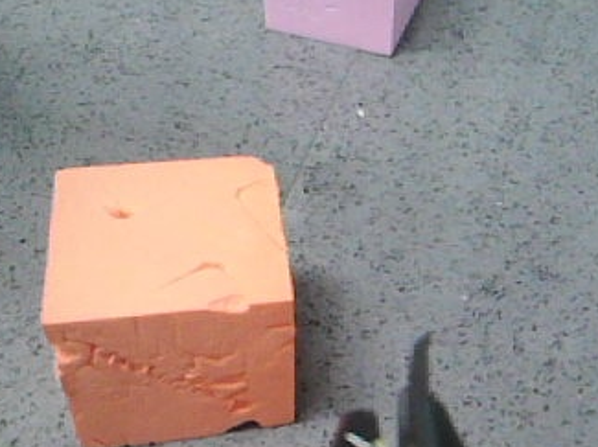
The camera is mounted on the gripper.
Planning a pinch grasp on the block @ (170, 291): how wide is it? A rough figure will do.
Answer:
Approximately 6 centimeters
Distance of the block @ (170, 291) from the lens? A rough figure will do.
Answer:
Approximately 24 centimeters
